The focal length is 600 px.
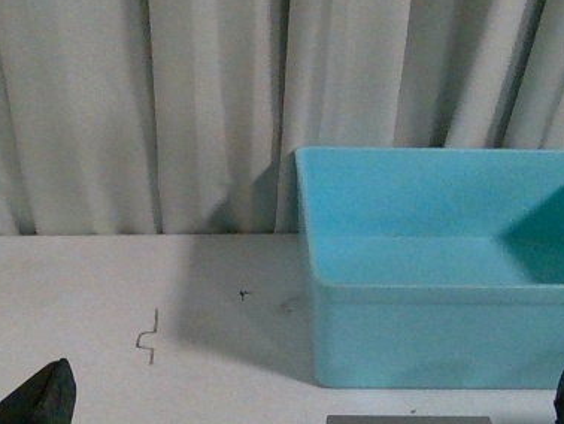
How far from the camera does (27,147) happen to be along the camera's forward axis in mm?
561

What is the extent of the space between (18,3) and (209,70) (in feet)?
0.55

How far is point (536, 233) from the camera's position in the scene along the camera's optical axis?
2.091 ft

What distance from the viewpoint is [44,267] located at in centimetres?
57.1

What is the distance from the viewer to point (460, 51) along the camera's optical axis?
55.9 centimetres

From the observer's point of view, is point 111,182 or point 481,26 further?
point 111,182

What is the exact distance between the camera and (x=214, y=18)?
0.51m

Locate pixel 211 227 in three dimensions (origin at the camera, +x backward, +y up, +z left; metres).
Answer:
(-0.630, -0.017, 0.076)

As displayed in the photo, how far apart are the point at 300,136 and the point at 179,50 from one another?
0.14 m

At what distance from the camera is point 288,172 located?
594 millimetres

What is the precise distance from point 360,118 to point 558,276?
24.7cm

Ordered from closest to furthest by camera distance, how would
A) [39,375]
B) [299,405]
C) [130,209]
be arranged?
[39,375] → [299,405] → [130,209]

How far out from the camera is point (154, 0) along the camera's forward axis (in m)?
0.50

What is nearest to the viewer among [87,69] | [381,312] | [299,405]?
[381,312]

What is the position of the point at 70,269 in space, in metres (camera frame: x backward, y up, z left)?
(-0.571, -0.056, 0.207)

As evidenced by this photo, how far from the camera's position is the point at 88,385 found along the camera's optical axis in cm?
44.2

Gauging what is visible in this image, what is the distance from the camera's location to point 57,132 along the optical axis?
1.823 feet

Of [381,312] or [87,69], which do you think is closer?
[381,312]

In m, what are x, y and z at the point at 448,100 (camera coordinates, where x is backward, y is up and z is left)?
(-0.583, 0.105, -0.158)

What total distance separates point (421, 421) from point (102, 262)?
37.4cm

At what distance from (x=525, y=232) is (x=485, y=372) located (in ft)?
0.79

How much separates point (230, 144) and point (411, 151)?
174mm
